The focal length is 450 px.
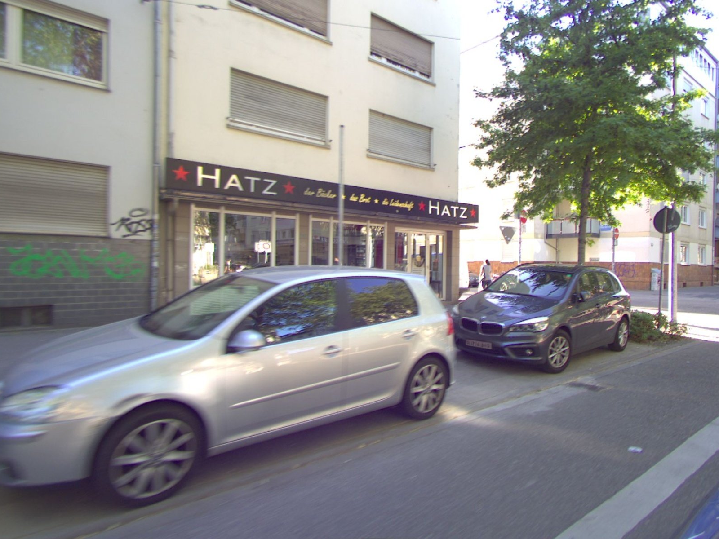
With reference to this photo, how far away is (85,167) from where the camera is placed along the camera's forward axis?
8.89 metres

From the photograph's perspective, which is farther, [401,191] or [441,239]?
[441,239]

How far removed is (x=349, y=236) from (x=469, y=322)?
12881 mm

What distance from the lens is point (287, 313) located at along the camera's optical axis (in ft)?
15.9

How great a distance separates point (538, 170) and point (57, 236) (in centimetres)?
1153

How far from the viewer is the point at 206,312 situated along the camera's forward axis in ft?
12.8

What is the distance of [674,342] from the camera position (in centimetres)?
897

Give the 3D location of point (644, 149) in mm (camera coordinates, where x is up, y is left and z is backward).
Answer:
(2854, -7071, -10751)

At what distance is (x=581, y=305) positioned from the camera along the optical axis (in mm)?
6939

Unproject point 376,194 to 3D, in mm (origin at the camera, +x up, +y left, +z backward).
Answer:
(2047, -504, -12583)

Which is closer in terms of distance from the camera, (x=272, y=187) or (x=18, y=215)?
(x=18, y=215)

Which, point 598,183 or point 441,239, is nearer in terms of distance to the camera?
point 598,183

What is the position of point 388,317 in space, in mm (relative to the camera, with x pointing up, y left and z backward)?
(-441, -280, -4273)

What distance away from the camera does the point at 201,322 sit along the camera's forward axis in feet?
11.3

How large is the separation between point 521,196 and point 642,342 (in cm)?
593

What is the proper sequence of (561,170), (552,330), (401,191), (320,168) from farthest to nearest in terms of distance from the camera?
(401,191)
(320,168)
(561,170)
(552,330)

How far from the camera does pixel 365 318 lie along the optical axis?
5062 mm

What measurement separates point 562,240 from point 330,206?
78.9ft

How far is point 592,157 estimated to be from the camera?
35.3 feet

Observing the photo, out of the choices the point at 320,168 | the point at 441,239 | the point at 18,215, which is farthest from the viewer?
the point at 441,239

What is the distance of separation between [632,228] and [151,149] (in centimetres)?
2774

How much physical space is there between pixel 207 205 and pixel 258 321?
5979 millimetres

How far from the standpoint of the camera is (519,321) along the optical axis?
20.8ft
